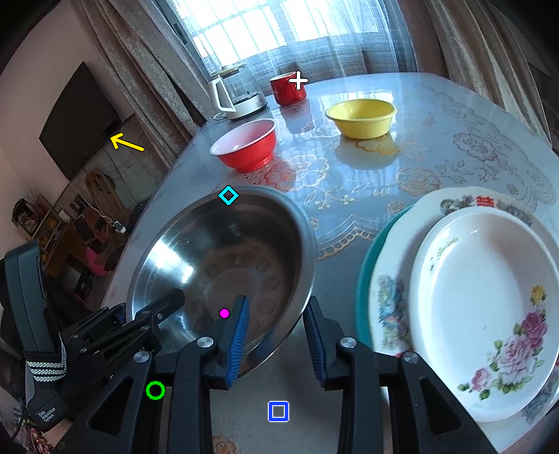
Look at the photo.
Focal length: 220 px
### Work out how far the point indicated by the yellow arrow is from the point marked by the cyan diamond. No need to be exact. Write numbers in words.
sixty inches

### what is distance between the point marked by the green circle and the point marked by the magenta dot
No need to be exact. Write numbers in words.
five inches

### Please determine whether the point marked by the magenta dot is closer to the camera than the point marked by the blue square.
no

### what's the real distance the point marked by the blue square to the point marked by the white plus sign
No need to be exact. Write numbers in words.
twenty-six inches

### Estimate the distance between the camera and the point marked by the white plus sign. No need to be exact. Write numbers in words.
eighteen inches

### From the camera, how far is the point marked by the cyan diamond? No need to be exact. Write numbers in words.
seven inches

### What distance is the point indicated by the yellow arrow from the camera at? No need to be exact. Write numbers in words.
forty-one inches

